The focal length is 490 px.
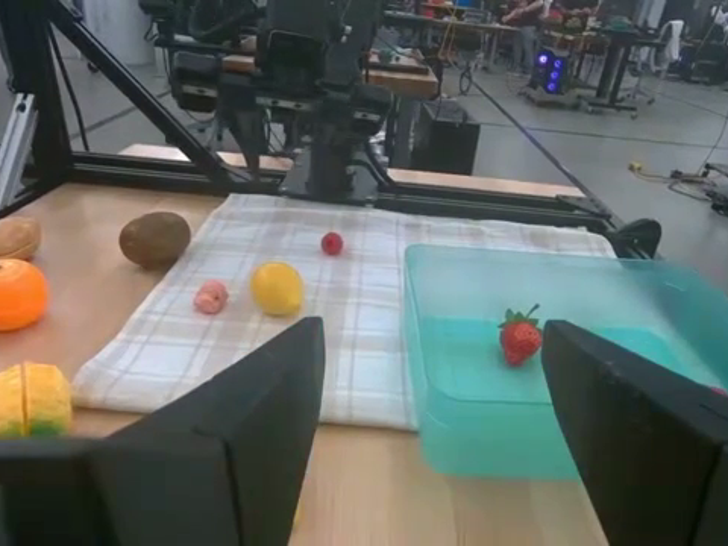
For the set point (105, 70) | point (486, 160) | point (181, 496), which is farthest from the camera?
point (486, 160)

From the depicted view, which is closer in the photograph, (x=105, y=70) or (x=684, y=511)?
(x=684, y=511)

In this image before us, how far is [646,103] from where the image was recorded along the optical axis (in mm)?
5103

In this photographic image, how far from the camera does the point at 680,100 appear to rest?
5039mm

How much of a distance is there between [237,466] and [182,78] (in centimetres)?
39.7

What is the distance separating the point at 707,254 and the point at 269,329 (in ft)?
10.014

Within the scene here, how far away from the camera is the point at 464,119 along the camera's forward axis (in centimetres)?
251.4

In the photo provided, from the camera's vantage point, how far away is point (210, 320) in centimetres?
41.1

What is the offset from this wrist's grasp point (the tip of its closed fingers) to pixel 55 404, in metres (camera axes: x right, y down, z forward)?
(-0.189, 0.056, 0.174)

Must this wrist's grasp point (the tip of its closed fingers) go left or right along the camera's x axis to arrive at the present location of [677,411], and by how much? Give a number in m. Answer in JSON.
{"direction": "right", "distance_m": 0.027}

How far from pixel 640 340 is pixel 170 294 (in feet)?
1.377

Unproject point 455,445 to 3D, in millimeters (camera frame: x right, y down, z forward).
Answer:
(53, 98, 280)

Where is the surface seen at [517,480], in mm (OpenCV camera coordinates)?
(95, 127, 299)

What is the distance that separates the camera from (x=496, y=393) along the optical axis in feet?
1.188

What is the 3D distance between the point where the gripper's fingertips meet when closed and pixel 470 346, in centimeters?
31.2

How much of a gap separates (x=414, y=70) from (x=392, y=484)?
176.4 cm

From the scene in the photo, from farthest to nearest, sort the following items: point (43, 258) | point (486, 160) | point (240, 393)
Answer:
point (486, 160) → point (43, 258) → point (240, 393)

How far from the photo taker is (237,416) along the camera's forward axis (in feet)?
0.217

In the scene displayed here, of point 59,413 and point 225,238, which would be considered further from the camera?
point 225,238

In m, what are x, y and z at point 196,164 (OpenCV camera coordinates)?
(-0.215, -0.140, 0.641)

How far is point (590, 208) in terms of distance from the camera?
673mm

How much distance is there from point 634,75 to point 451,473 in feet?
19.551

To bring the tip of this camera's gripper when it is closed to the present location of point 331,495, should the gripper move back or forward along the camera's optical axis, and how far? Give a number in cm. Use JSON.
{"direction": "forward", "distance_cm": 17.6}

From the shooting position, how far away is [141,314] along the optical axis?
40.9cm

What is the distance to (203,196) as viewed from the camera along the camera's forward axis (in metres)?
0.648

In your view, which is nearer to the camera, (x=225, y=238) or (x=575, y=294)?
(x=575, y=294)

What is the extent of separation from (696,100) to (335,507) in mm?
6175
